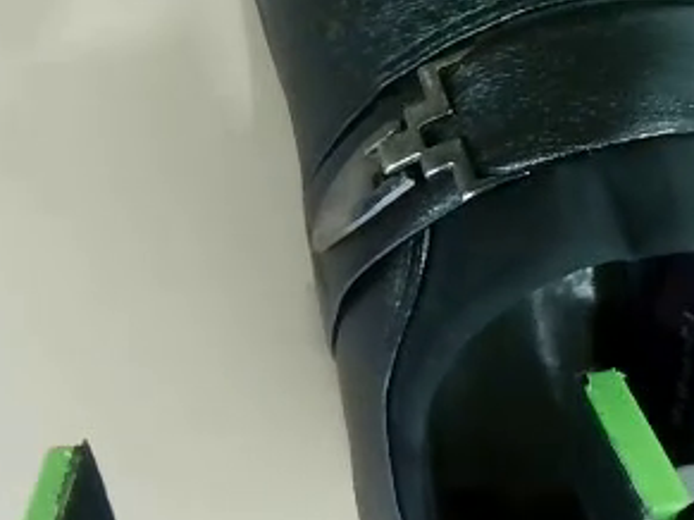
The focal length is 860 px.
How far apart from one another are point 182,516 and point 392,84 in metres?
0.151

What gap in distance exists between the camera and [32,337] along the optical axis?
0.680 ft

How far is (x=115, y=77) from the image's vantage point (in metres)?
0.187

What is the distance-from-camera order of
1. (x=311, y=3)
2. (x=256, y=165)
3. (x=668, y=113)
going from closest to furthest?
(x=668, y=113), (x=311, y=3), (x=256, y=165)

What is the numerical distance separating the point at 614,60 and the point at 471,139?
0.025 meters

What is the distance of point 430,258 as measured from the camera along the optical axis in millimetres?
133

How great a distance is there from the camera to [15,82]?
7.19 inches

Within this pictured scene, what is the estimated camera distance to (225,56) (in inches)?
7.53

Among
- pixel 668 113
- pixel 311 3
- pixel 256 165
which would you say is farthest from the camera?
pixel 256 165

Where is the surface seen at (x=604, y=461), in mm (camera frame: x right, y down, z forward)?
(37, 29, 119)

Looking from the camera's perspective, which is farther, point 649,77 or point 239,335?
point 239,335

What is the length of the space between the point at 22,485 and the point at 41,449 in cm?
1.4

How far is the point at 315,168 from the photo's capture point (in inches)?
6.33

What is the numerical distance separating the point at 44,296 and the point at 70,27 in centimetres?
6.7

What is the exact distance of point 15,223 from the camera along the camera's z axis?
195 millimetres

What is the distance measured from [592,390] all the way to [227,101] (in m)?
0.109

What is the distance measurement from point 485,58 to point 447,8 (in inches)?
0.47

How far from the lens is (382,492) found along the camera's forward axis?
0.156 m

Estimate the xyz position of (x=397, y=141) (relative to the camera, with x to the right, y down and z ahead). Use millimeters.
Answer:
(8, -19, 135)

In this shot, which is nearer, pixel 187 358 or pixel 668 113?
pixel 668 113

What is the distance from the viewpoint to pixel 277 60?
17.3cm

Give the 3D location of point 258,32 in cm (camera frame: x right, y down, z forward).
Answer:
(-2.0, -5.2, 19.1)

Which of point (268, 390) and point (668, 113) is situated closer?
point (668, 113)
